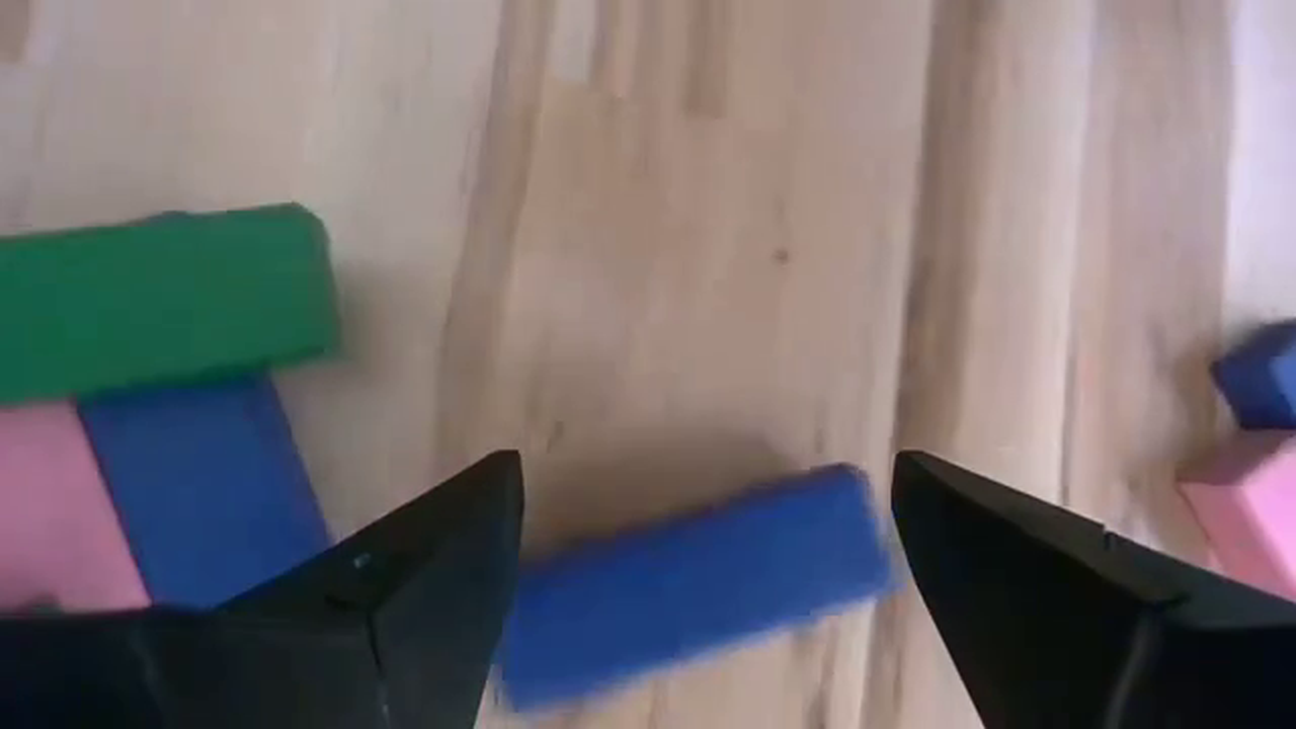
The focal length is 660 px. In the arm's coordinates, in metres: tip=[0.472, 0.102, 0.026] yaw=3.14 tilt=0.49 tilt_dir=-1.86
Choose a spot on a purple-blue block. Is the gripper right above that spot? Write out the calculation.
Purple-blue block: at (1252, 373)
Spot straight below the gripper: (693, 468)
Gap right in the image ~ 0.135 m
Gap up in the image ~ 0.021 m
Image right, in the arm's axes = (cos(yaw), sin(yaw)) = (cos(3.14), sin(3.14)) = (-1.000, 0.002)
Image up, in the arm's axes = (-sin(yaw), cos(yaw)) = (-0.002, -1.000)
Move = gap right * image right + gap up * image up = 0.135 * (-1.000, 0.002) + 0.021 * (-0.002, -1.000) = (-0.135, -0.021) m
Target = tip + move = (0.472, 0.102) + (-0.135, -0.021) = (0.337, 0.081) m
Length of the move = sqrt((-0.135)**2 + (-0.021)**2) = 0.137 m
Lined up (within 0.02 m)? 0.137 >= 0.02, so no
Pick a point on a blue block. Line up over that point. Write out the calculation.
Blue block: at (758, 565)
Spot straight below the gripper: (693, 468)
Gap right in the image ~ 0.008 m
Gap up in the image ~ -0.017 m
Image right, in the arm's axes = (cos(yaw), sin(yaw)) = (cos(3.14), sin(3.14)) = (-1.000, 0.002)
Image up, in the arm's axes = (-sin(yaw), cos(yaw)) = (-0.002, -1.000)
Move = gap right * image right + gap up * image up = 0.008 * (-1.000, 0.002) + (-0.017) * (-0.002, -1.000) = (-0.008, 0.017) m
Target = tip + move = (0.472, 0.102) + (-0.008, 0.017) = (0.464, 0.119) m
Length of the move = sqrt((-0.008)**2 + 0.017**2) = 0.019 m
Lined up to begin with (within 0.02 m)? 0.019 < 0.02, so yes
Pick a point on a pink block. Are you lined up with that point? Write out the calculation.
Pink block: at (1240, 489)
Spot straight below the gripper: (693, 468)
Gap right in the image ~ 0.122 m
Gap up in the image ~ -0.006 m
Image right, in the arm's axes = (cos(yaw), sin(yaw)) = (cos(3.14), sin(3.14)) = (-1.000, 0.002)
Image up, in the arm's axes = (-sin(yaw), cos(yaw)) = (-0.002, -1.000)
Move = gap right * image right + gap up * image up = 0.122 * (-1.000, 0.002) + (-0.006) * (-0.002, -1.000) = (-0.122, 0.006) m
Target = tip + move = (0.472, 0.102) + (-0.122, 0.006) = (0.350, 0.108) m
Length of the move = sqrt((-0.122)**2 + 0.006**2) = 0.122 m
Lined up (within 0.02 m)? 0.122 >= 0.02, so no
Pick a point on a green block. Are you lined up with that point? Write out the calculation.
Green block: at (177, 296)
Spot straight below the gripper: (693, 468)
Gap right in the image ~ -0.084 m
Gap up in the image ~ 0.027 m
Image right, in the arm's axes = (cos(yaw), sin(yaw)) = (cos(3.14), sin(3.14)) = (-1.000, 0.002)
Image up, in the arm's axes = (-sin(yaw), cos(yaw)) = (-0.002, -1.000)
Move = gap right * image right + gap up * image up = -0.084 * (-1.000, 0.002) + 0.027 * (-0.002, -1.000) = (0.084, -0.027) m
Target = tip + move = (0.472, 0.102) + (0.084, -0.027) = (0.556, 0.075) m
Length of the move = sqrt(0.084**2 + (-0.027)**2) = 0.088 m
Lined up (within 0.02 m)? 0.088 >= 0.02, so no
